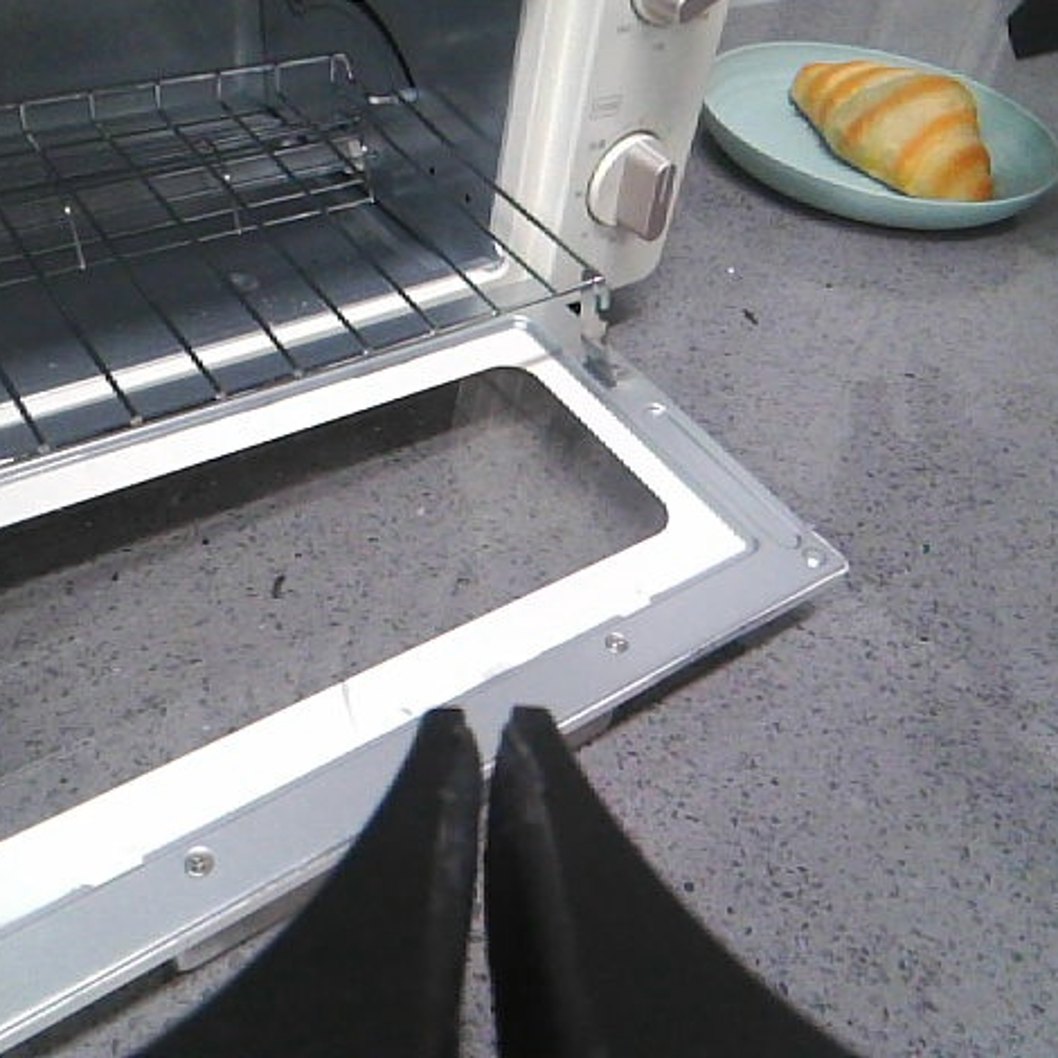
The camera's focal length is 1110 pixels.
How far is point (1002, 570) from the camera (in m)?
0.390
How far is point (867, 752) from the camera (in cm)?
32.7
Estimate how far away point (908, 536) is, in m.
0.398
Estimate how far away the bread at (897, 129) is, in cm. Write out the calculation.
True span: about 9.8 cm
Opposite edges: (805, 113), (984, 144)
Span in pixels = sqrt((984 - 805)^2 + (144 - 113)^2) = 182 px
Distance from the camera = focal length * true span / span in pixels = 1110 * 9.8 / 182 = 59.8 cm
